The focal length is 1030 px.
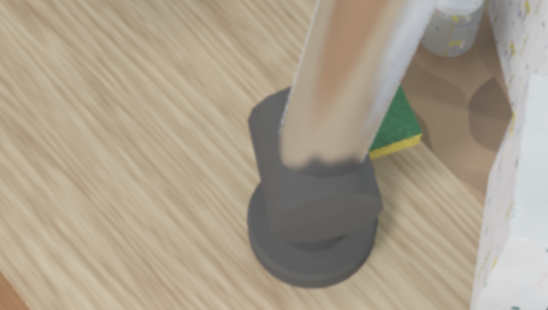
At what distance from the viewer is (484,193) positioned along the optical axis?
3.531 feet

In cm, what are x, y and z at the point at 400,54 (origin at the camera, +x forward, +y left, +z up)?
(70.6, -8.7, 6.9)

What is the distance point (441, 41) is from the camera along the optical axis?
3.669ft

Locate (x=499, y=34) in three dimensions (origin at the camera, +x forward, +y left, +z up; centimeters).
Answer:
(113.7, -25.1, 13.4)

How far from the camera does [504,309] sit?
97.9 cm

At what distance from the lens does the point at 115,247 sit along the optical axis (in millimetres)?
1060

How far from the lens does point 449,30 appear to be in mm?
1096

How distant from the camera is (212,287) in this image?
1.039m

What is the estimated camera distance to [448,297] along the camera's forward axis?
40.53 inches

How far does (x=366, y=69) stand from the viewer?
71.2cm

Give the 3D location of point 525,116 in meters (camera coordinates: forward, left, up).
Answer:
(0.870, -0.214, 0.033)

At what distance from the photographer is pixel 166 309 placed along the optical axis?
1.031 m

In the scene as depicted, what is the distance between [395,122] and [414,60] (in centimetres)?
10.1
